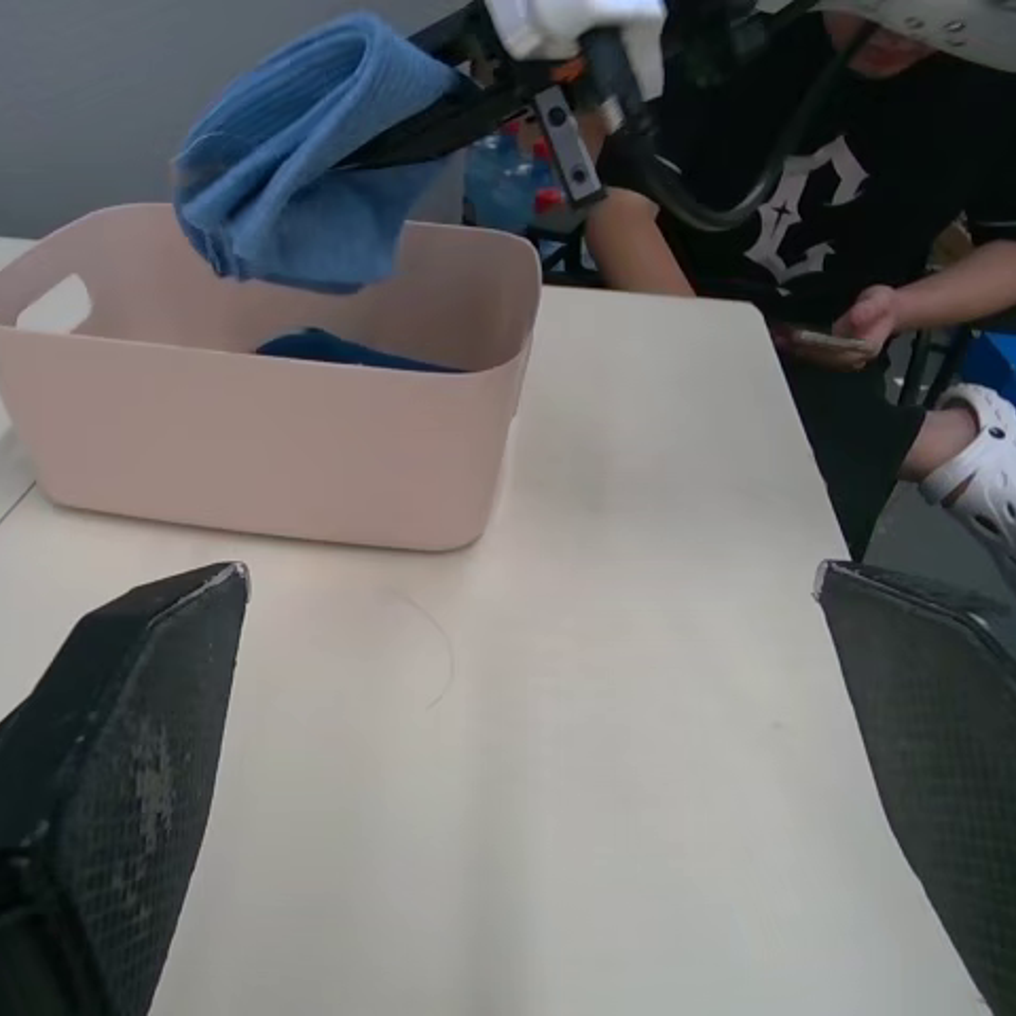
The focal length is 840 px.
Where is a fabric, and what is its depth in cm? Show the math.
Pixel: (269, 212)
Edge pixels: (215, 103), (411, 204)
Apparent size = sqrt((411 - 215)^2 + (204 - 103)^2) = 220 px
Real size ≈ 7.9 cm
Depth = focal length * real size / apparent size = 840 * 7.9 / 220 = 30.2 cm
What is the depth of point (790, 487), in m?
0.43
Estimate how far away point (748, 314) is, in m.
0.62
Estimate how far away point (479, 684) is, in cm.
31.4
